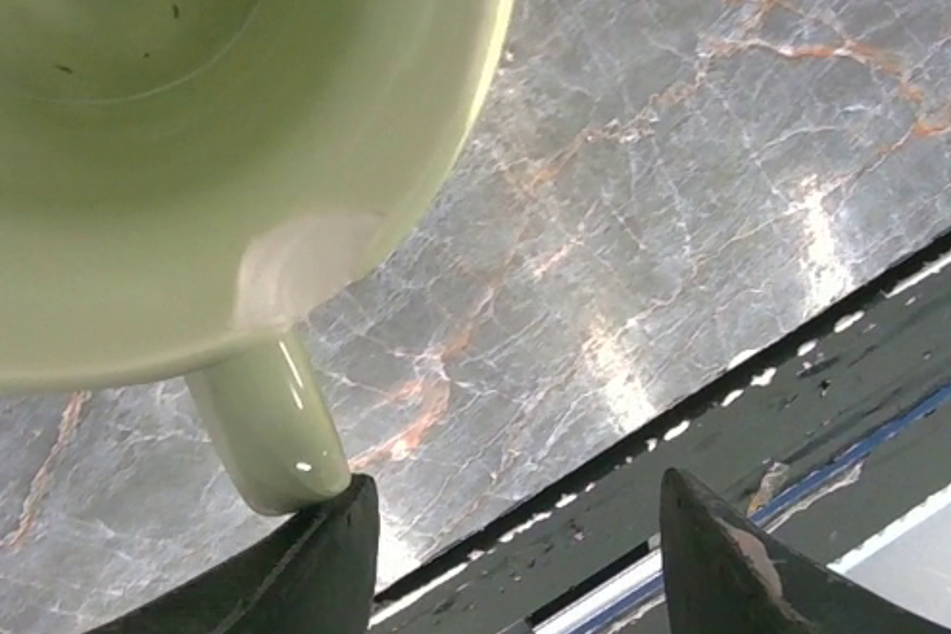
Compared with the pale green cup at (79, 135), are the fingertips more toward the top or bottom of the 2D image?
The fingertips are nearer the bottom of the 2D image than the pale green cup at (79, 135).
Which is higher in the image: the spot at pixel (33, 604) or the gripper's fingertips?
The gripper's fingertips are higher in the image.
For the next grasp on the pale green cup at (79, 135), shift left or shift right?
Easy: left.
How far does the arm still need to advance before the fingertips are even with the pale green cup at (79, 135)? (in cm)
Approx. 4.4 cm.
